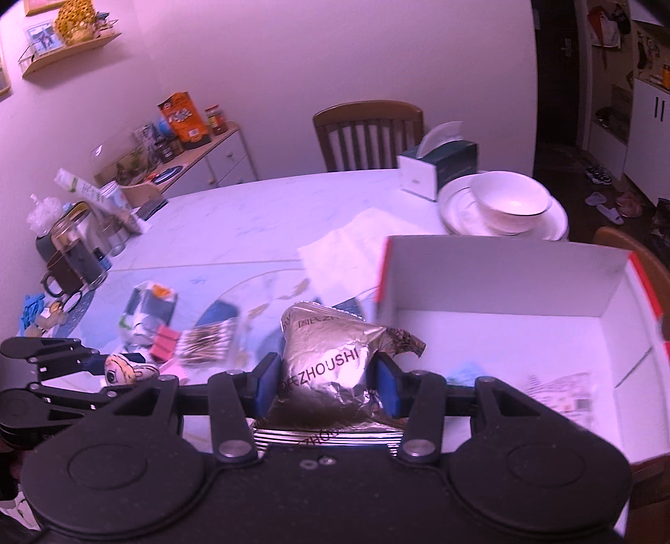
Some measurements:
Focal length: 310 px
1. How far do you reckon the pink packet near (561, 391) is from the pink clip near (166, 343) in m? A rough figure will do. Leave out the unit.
0.47
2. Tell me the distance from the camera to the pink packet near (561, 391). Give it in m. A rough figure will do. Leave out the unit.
0.20
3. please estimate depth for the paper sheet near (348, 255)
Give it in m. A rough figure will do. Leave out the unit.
0.46
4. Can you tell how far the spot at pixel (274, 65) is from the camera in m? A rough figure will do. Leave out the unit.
1.03
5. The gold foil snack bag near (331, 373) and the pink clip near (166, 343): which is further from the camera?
pink clip
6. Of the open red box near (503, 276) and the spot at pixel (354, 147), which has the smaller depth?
open red box near (503, 276)
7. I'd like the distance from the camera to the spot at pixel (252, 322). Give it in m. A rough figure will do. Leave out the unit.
0.41
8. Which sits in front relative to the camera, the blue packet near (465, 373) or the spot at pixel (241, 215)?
blue packet near (465, 373)
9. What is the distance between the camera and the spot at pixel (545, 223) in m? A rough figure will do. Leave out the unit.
0.36
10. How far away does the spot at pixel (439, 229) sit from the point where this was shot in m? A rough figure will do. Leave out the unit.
0.46
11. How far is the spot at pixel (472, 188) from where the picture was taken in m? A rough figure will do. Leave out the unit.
0.37
